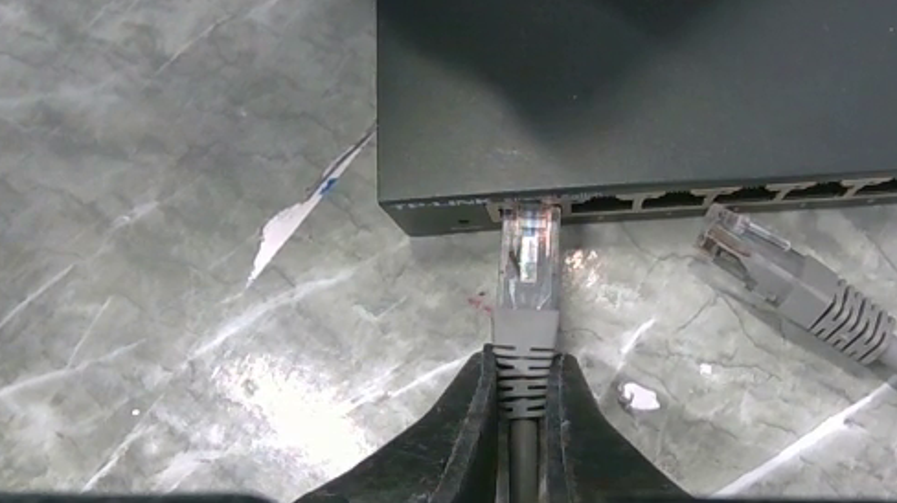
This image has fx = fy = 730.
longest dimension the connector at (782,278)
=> around 43 mm
